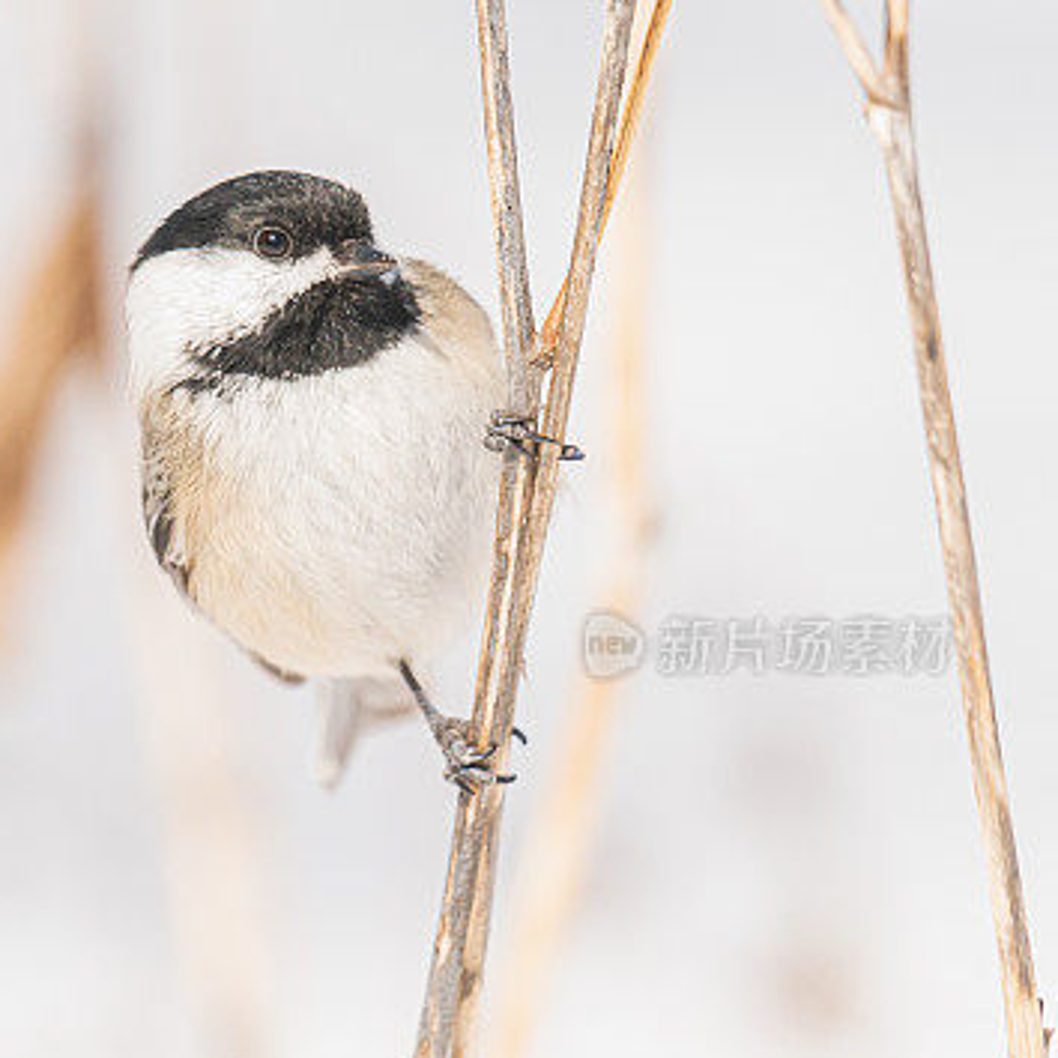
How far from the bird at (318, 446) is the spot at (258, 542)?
0.6 inches
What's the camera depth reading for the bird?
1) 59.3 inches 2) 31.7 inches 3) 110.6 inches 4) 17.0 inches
4
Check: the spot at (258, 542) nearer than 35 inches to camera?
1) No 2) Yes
2
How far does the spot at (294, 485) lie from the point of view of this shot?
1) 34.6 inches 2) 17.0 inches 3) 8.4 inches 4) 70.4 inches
2
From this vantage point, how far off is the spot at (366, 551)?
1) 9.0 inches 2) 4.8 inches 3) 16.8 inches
3
